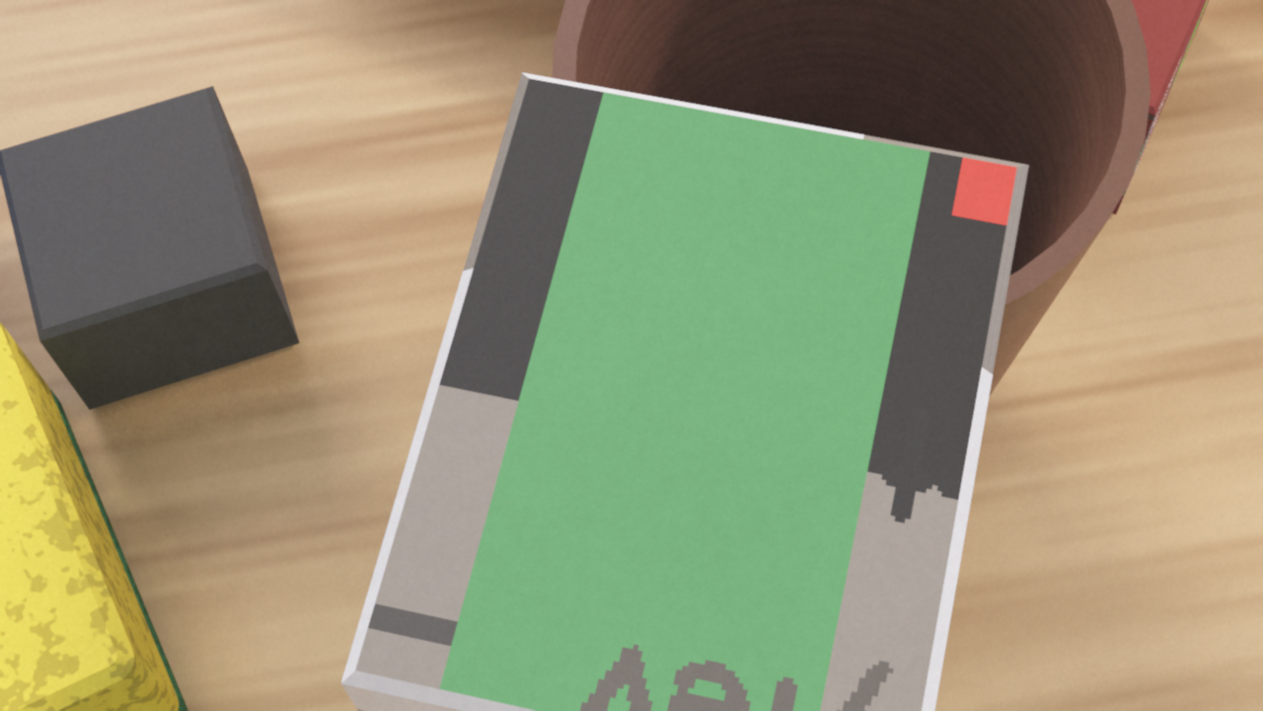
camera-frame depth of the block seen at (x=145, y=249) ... 0.32m.
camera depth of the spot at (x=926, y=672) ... 0.12m.
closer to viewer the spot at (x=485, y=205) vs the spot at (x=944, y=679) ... The spot at (x=485, y=205).
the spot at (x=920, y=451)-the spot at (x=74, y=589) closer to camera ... The spot at (x=920, y=451).
